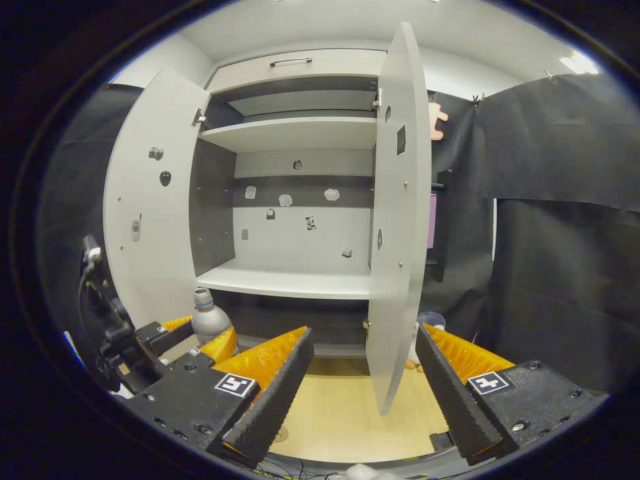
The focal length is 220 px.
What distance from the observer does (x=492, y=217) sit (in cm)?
82.7

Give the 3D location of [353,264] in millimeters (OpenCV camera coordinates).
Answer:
(111, 93, 714)

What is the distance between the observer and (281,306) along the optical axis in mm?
783

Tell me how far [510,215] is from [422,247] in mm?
852

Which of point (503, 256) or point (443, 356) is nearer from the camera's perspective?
point (443, 356)

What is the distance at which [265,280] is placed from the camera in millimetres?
550

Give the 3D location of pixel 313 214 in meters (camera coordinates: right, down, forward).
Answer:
(-0.022, -0.095, 0.703)

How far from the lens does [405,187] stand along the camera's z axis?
0.709 ft

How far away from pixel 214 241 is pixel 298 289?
33.2 cm

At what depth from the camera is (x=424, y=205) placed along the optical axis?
7.13 inches

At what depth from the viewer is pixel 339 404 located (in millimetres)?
413

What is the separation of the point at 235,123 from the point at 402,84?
631 mm

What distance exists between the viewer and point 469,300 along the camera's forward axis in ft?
3.00

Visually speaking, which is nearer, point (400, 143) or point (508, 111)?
point (400, 143)

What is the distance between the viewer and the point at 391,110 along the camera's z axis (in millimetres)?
270

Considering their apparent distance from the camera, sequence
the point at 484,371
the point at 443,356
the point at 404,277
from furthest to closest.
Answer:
the point at 404,277
the point at 443,356
the point at 484,371

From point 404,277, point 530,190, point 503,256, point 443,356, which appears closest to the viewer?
point 443,356

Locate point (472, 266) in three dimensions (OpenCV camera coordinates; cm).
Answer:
(76.0, 15.0, 88.8)

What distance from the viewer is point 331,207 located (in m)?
0.69

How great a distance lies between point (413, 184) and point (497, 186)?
0.90m

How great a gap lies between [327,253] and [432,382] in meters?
0.64

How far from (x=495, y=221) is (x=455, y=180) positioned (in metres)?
0.33
